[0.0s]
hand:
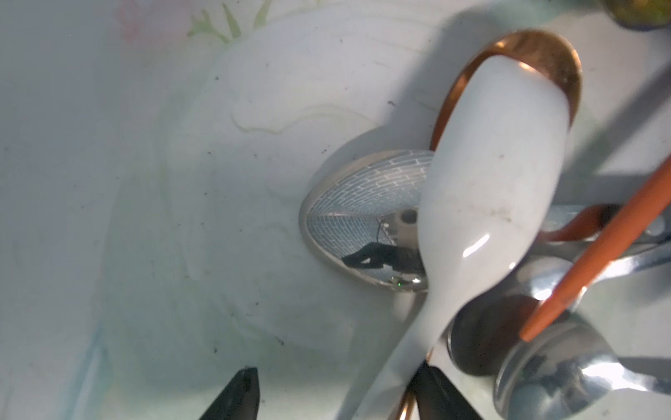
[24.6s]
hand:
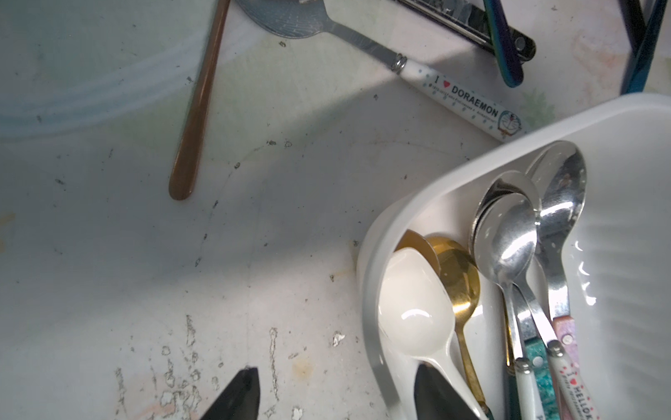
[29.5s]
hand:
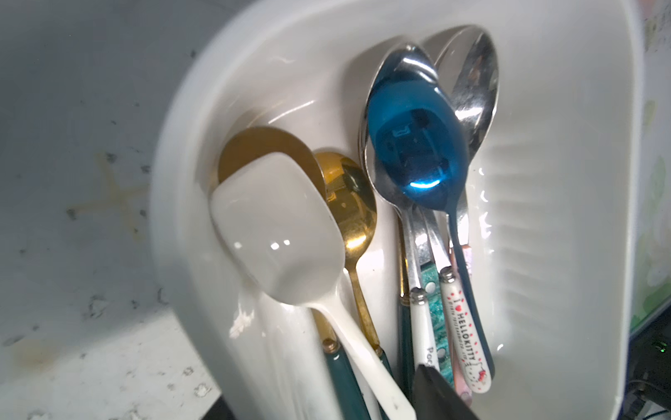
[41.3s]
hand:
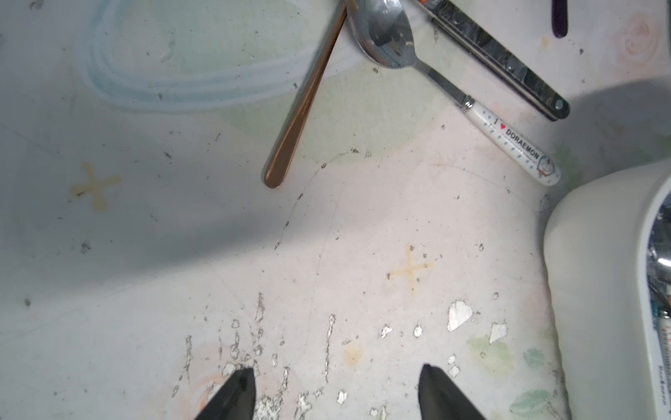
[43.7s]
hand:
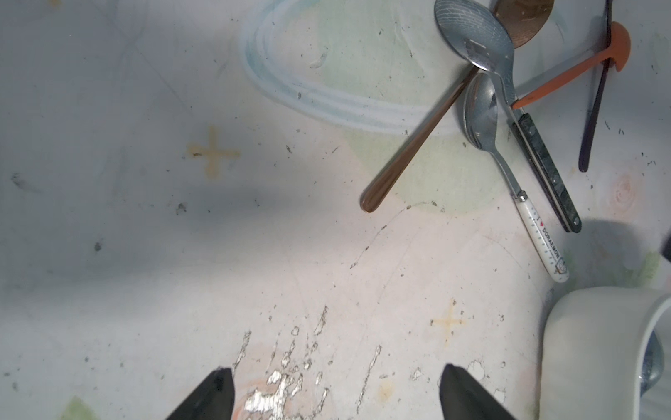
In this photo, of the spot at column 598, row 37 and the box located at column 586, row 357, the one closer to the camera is the box located at column 586, row 357.
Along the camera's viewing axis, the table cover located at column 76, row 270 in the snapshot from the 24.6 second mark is 14.5 cm out.
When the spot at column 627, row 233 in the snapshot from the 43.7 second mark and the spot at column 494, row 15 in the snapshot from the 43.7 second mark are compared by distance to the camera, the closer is the spot at column 494, row 15 in the snapshot from the 43.7 second mark.
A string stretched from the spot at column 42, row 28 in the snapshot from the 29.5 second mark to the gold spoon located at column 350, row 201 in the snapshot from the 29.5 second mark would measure 11.3 cm.
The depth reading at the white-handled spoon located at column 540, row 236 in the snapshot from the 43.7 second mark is 21.8 cm.
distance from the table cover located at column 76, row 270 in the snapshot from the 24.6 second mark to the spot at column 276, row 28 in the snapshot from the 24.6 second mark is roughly 15.4 cm
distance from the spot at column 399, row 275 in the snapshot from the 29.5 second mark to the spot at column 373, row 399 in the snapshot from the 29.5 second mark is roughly 6.5 cm
